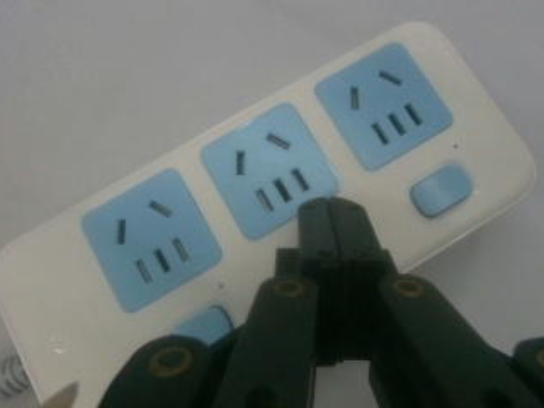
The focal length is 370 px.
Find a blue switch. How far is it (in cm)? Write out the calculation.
Pixel: (441, 189)
Edges: (415, 207), (467, 175)
Span in the image = √((467 − 415)² + (207 − 175)²) = 61 px
Real span ≈ 1.9 cm
Distance from the camera = focal length × real span / span in the image = 370 × 1.9 / 61 = 11.5 cm
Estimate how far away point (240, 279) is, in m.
0.109
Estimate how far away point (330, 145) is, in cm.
11.6
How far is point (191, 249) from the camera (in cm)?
11.0
